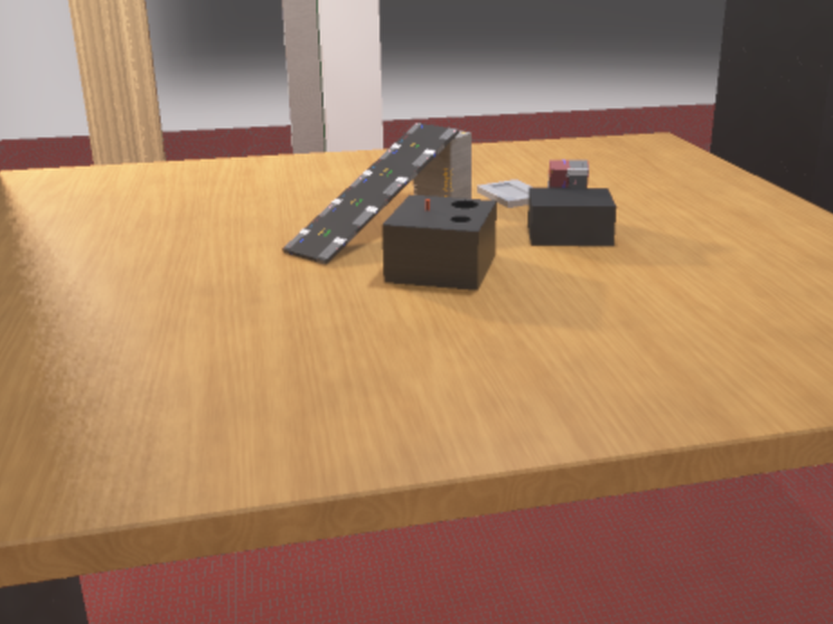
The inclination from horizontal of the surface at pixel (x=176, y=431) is 0°.
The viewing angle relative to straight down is 65°.
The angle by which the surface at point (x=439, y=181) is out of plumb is 0°.
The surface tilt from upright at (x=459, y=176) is 0°.
